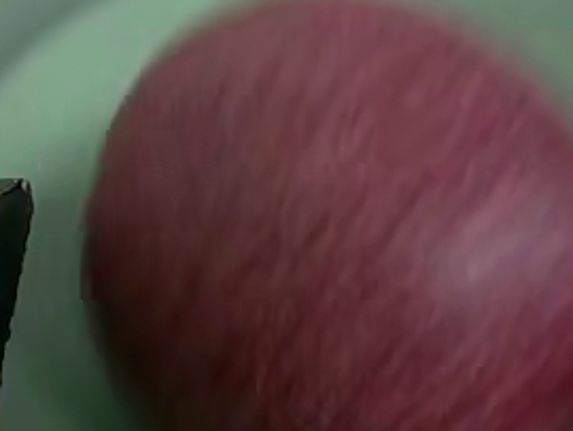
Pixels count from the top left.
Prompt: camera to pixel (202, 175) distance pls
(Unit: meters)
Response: I'd estimate 0.079 m.

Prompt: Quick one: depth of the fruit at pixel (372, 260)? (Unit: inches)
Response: About 2.9 in from the camera.

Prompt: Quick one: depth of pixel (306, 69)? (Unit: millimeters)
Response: The depth is 82 mm.

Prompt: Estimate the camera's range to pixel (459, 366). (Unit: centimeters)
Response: Its depth is about 7.3 cm.

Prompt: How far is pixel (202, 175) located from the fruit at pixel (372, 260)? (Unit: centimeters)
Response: Looks like 1.8 cm.

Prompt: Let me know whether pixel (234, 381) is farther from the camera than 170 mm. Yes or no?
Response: no

